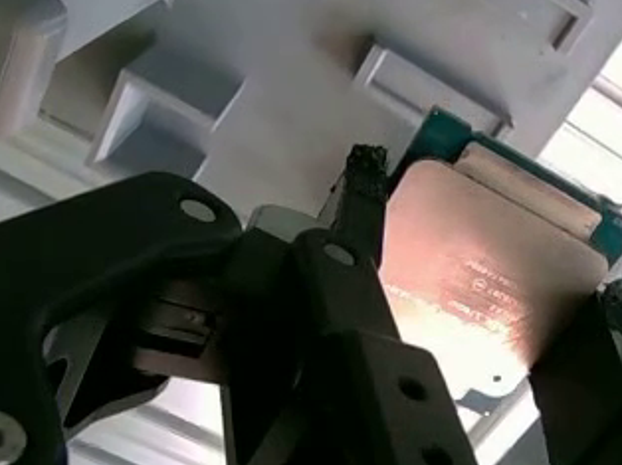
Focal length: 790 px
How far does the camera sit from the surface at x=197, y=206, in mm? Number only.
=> 110
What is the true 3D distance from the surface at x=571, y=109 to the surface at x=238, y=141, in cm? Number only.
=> 12.5
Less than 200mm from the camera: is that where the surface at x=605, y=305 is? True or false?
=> True
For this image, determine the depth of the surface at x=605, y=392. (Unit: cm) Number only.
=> 12.6
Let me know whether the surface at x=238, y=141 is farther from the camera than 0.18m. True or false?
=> True
